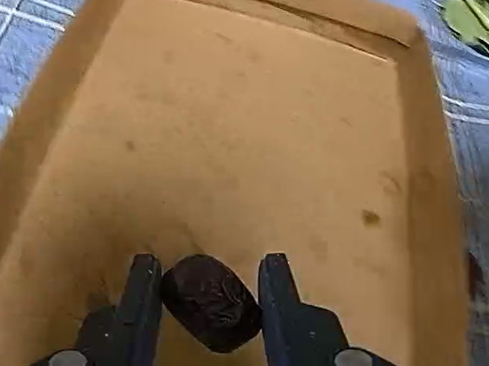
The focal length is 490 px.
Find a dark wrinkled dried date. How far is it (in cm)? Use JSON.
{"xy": [202, 292], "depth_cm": 10.9}
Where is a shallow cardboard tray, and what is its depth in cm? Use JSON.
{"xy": [237, 113], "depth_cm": 27.0}
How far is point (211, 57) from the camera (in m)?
0.293
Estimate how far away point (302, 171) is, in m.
0.253
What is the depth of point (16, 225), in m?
0.205
